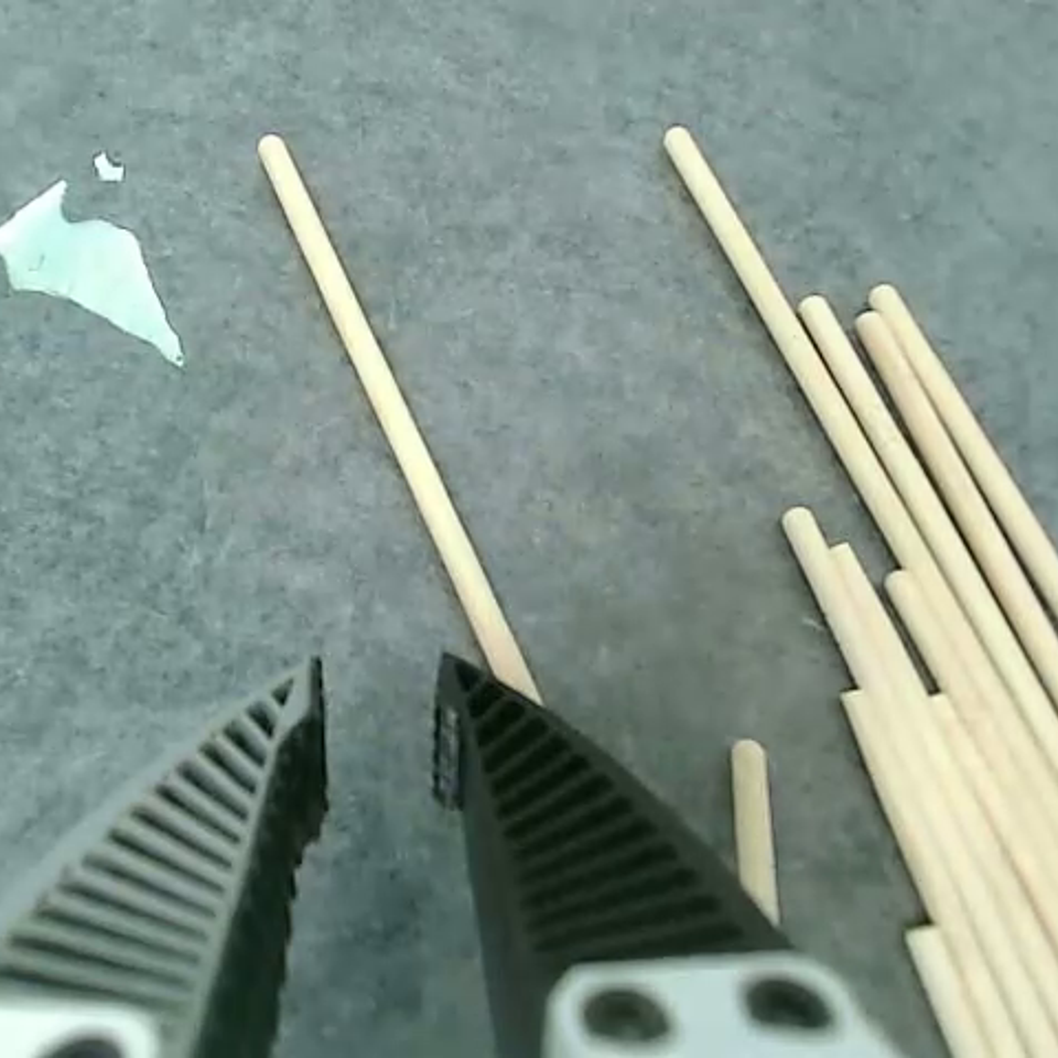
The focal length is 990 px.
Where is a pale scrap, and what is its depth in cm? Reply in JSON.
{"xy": [82, 263], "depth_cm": 18.9}
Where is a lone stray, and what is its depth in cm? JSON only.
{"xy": [391, 422], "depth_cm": 18.4}
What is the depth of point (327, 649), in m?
0.170
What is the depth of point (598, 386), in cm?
19.7
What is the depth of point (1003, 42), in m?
0.252
